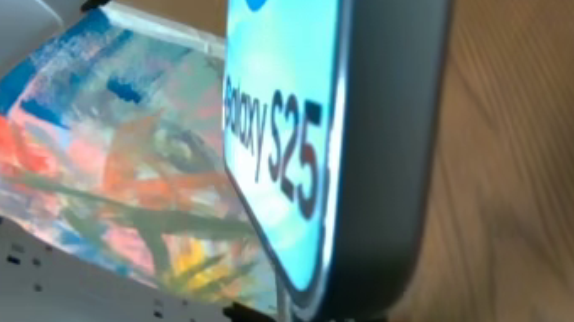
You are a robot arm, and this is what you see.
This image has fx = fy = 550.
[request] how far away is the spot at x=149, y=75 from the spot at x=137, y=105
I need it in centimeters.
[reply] Roughly 7.2 centimeters
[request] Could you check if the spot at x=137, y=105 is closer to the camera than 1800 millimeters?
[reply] Yes
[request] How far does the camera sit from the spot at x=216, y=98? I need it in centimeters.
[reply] Roughly 96.8 centimeters
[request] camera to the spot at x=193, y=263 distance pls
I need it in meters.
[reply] Roughly 1.305 meters
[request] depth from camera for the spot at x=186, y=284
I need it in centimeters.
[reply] Roughly 136.7 centimeters
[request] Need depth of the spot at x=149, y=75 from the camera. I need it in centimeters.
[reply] Roughly 92.4 centimeters
